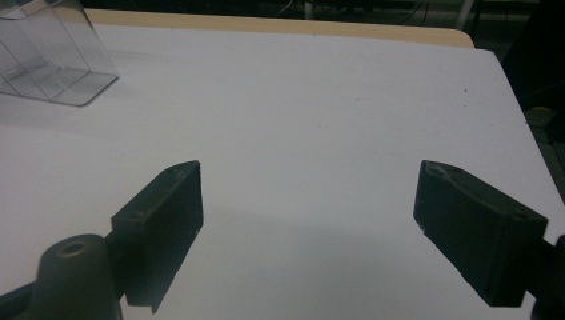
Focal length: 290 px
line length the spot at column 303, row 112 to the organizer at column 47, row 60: 22.7 centimetres.
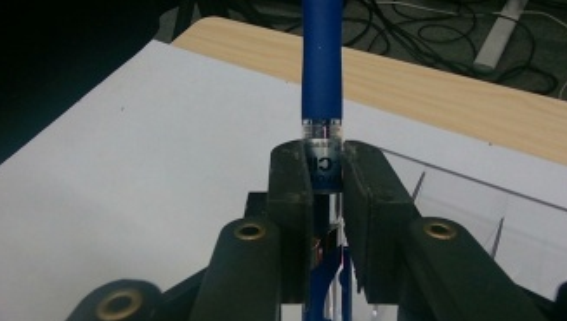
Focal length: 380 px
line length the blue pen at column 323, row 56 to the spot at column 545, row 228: 25.2 centimetres.
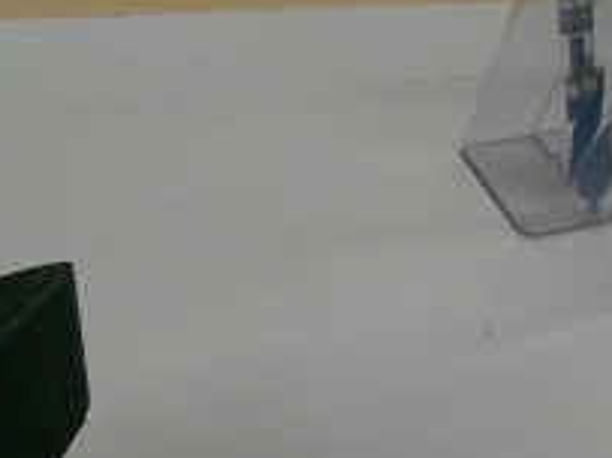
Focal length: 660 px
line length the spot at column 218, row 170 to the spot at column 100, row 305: 7.8 centimetres.
